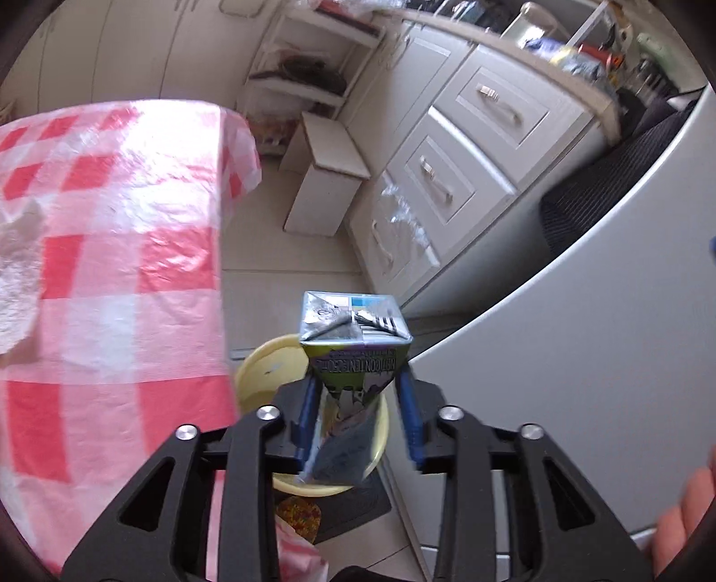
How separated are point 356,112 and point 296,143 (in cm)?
23.8

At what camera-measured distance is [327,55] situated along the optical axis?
80.6 cm

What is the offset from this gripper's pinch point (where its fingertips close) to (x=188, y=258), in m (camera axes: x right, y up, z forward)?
(-0.113, 0.057, 0.030)

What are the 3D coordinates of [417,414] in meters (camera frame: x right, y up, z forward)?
(0.020, -0.040, 0.081)

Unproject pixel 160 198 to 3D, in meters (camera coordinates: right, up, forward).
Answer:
(-0.158, 0.075, 0.173)

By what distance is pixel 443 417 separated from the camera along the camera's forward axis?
7.6cm

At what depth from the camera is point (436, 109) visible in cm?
52.8

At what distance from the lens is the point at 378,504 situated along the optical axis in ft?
1.490

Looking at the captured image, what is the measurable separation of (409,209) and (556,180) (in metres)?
0.343

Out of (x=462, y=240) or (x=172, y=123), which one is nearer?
(x=172, y=123)

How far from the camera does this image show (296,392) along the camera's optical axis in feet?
0.304

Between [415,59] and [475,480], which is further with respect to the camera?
[415,59]

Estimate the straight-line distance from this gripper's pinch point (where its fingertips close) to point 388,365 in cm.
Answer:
3.8

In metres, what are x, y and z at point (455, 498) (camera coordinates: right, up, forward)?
(0.022, -0.047, 0.046)

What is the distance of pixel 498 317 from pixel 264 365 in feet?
1.031

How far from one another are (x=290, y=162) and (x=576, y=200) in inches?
36.42

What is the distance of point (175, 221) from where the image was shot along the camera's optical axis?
0.170m

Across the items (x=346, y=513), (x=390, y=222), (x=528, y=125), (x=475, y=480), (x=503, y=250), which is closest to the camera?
(x=475, y=480)

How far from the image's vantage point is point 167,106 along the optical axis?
235 mm

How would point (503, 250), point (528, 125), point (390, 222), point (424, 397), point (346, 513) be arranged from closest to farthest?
point (424, 397), point (528, 125), point (346, 513), point (503, 250), point (390, 222)

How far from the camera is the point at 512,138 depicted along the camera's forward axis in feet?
1.264

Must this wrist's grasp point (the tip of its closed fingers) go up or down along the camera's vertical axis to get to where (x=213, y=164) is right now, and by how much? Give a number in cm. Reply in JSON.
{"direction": "up", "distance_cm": 15.7}

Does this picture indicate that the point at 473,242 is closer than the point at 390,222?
Yes

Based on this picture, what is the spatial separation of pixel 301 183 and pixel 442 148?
14.71 inches

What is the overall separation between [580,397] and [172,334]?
14.44 inches

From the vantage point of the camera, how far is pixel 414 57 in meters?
0.568

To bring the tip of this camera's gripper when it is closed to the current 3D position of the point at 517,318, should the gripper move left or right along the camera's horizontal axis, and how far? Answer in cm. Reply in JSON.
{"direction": "right", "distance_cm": 18.9}
